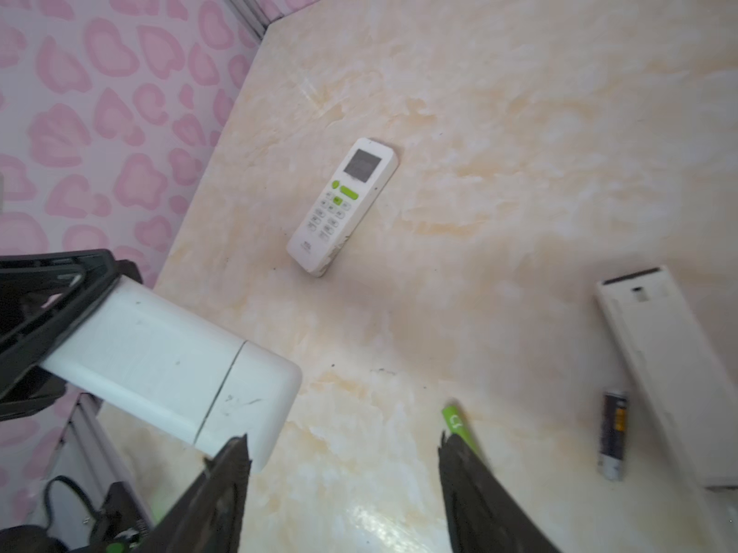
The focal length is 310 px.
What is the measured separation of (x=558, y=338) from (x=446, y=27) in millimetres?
315

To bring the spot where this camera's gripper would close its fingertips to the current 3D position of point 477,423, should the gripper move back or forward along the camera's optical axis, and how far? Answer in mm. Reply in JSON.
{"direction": "forward", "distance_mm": 116}

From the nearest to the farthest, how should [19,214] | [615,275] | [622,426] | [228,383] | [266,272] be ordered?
[228,383] < [622,426] < [615,275] < [266,272] < [19,214]

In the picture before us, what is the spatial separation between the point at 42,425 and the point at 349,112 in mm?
655

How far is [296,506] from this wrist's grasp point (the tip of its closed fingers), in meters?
0.206

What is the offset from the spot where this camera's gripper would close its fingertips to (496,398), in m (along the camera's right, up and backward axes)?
(0.091, -0.024, -0.116)

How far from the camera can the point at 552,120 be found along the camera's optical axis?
0.827ft

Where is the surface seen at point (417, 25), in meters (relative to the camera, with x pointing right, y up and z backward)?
(0.053, 0.271, -0.364)

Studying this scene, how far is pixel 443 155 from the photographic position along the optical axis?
11.36 inches

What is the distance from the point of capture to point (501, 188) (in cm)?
25.4

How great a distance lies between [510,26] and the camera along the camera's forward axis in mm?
299

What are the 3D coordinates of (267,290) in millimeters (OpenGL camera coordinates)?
(-117, -15, -344)

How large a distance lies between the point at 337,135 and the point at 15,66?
443 millimetres

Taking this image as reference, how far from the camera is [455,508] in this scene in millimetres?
82

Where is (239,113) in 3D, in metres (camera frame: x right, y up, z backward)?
(-0.225, 0.264, -0.517)

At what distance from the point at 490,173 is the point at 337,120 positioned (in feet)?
0.678

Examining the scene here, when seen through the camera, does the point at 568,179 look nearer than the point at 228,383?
No

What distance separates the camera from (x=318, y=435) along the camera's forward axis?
0.259m

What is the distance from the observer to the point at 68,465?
0.435 metres

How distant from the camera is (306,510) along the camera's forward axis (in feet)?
0.801

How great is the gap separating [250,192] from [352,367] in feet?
0.944

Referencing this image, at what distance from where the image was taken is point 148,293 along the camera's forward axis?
0.506 ft

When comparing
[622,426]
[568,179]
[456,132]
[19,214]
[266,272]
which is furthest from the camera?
[19,214]

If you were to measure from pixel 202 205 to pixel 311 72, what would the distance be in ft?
0.841

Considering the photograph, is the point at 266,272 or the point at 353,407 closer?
the point at 353,407

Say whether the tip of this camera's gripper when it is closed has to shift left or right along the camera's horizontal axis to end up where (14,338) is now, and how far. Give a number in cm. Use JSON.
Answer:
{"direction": "left", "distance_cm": 15.0}

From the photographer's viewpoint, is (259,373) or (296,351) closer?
(259,373)
